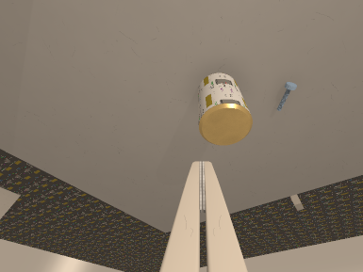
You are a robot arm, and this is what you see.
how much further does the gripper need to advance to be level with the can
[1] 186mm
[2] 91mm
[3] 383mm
[2] 91mm
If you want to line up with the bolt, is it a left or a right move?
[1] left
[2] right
[2] right
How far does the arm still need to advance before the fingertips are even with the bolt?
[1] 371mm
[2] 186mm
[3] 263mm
[2] 186mm
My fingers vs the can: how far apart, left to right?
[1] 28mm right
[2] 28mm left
[1] 28mm right
